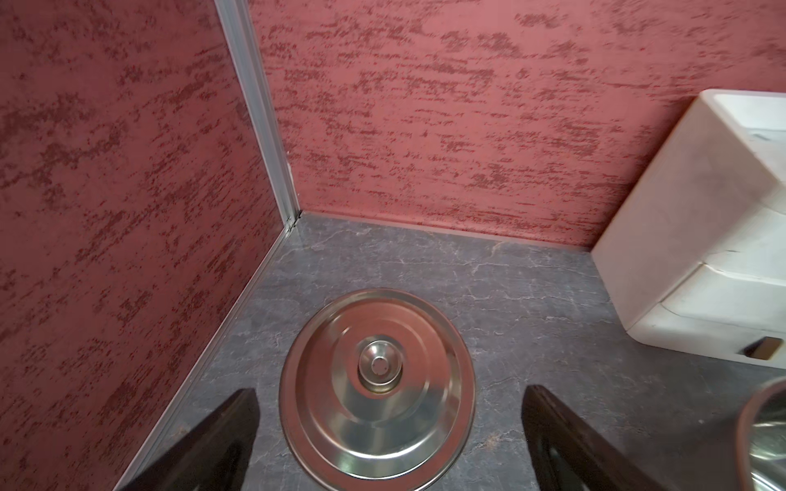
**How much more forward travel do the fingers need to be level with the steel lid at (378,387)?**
~182 mm

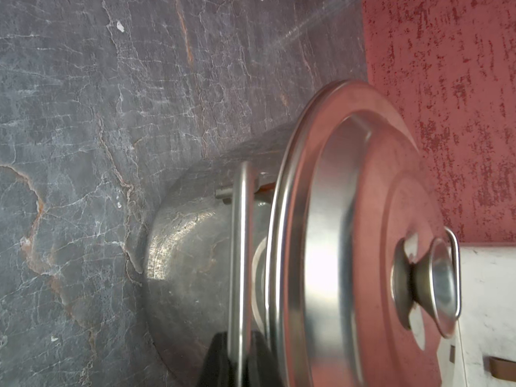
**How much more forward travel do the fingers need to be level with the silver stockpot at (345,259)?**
~27 mm

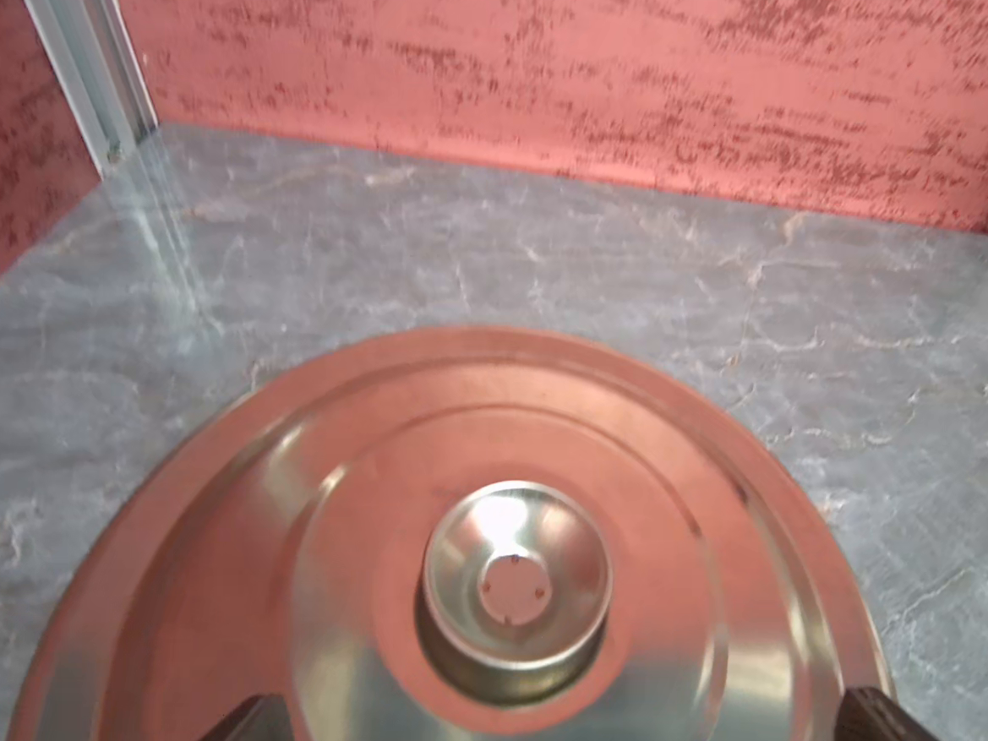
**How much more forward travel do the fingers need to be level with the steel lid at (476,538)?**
~82 mm

